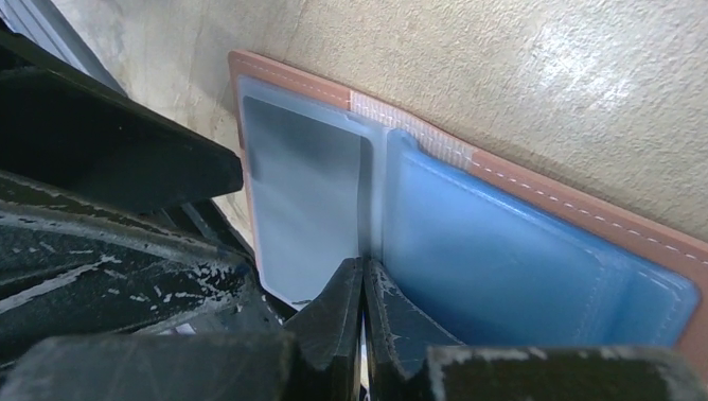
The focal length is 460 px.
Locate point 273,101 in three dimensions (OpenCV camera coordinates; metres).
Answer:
(-0.025, -0.031, 0.147)

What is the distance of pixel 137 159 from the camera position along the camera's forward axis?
0.500ft

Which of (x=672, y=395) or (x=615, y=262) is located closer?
(x=672, y=395)

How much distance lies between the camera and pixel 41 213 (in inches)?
3.55

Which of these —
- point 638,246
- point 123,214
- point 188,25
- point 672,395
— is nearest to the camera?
point 672,395

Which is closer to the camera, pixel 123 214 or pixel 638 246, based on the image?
pixel 638 246

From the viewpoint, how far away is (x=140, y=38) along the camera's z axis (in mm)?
235

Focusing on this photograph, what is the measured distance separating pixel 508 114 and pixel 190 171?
11.0cm

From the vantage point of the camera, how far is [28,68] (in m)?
0.131

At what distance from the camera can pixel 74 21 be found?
315 millimetres

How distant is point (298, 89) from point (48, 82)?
0.234 feet

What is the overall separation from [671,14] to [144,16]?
0.723 feet

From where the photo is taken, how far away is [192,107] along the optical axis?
21.9 cm

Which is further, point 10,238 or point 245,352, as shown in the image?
point 10,238

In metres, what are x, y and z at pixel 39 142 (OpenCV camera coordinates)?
(-0.095, -0.018, 0.142)

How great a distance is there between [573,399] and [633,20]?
0.067 meters

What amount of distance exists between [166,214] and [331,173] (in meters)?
0.166

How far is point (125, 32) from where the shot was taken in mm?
248

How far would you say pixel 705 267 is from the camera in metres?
0.073

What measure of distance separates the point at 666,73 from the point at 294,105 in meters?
0.098

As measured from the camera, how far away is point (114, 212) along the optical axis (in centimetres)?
10.1

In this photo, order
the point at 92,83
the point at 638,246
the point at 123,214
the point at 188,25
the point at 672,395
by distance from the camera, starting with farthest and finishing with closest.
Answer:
the point at 188,25 > the point at 92,83 > the point at 123,214 > the point at 638,246 > the point at 672,395

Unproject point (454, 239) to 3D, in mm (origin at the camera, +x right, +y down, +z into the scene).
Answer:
(24, 9, 109)
